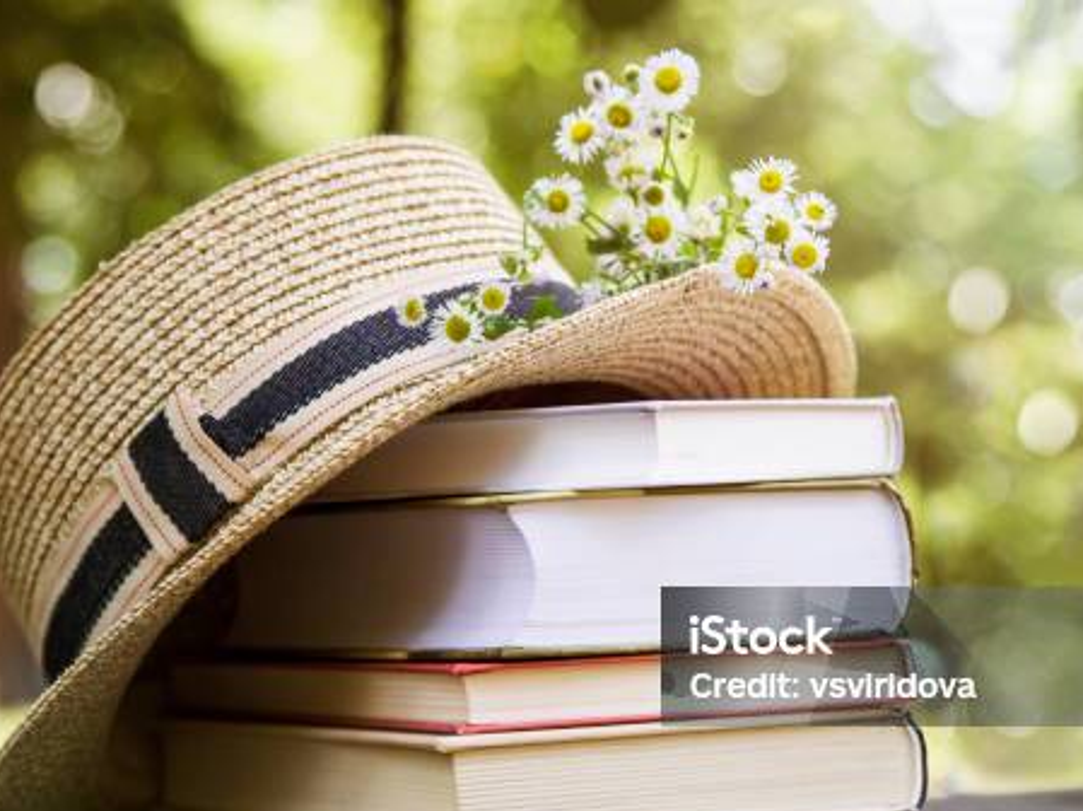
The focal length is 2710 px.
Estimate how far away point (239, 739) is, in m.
0.784
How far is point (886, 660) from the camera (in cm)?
73.6
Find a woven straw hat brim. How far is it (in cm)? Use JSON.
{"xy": [109, 727], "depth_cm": 79.4}
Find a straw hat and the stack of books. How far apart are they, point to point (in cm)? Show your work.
Straw hat: pixel (268, 428), depth ~ 72.3 cm
Stack of books: pixel (541, 684), depth ~ 69.9 cm
Difference in the image plane ~ 9.9 cm
Depth difference = 72.3 - 69.9 = 2.4 cm
Straight-line distance = sqrt(difference in the image plane**2 + depth difference**2) = sqrt(9.9**2 + 2.4**2) = 10.2 cm
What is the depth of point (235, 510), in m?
0.721
